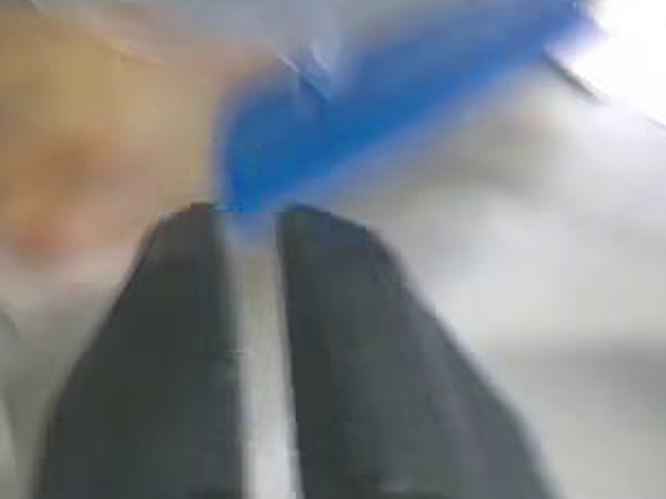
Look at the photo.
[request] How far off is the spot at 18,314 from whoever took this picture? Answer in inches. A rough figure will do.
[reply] 5
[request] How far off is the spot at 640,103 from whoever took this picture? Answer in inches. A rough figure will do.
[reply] 13
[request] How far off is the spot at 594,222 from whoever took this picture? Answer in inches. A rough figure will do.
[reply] 11
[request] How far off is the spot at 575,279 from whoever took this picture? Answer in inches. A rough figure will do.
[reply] 10
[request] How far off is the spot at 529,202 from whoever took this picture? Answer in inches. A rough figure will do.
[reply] 11
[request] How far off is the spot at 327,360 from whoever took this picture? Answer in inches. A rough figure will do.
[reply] 3
